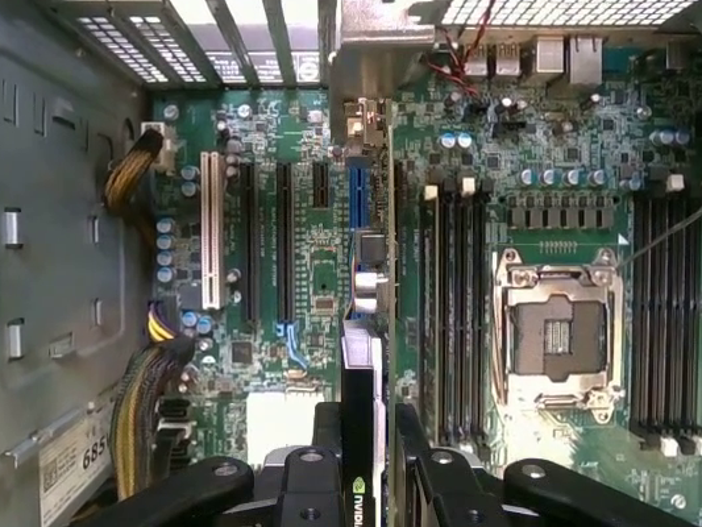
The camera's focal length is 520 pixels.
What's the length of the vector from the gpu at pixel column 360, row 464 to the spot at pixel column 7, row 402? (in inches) 4.7 inches
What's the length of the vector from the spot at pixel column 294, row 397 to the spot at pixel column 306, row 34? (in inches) 7.5 inches
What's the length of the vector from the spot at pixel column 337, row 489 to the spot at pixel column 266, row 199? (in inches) 8.4 inches
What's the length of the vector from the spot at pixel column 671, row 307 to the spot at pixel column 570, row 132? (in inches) 4.6 inches
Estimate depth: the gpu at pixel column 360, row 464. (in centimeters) 14.8 centimeters
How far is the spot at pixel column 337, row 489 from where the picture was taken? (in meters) 0.098 meters
